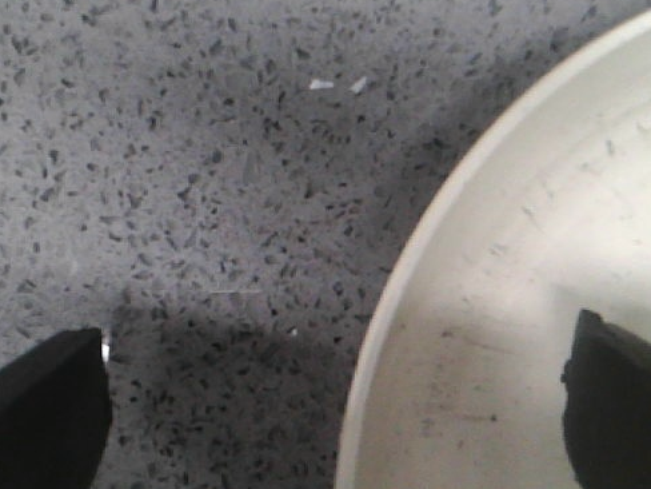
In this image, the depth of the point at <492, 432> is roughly 5 in.
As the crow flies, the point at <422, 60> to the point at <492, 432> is 3 in.
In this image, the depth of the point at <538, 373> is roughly 5 in.
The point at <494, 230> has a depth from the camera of 5 in.
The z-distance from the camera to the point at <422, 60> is 6 in.
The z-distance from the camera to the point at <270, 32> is 6 in.
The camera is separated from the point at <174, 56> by 5 in.
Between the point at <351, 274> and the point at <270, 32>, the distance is 2 in.
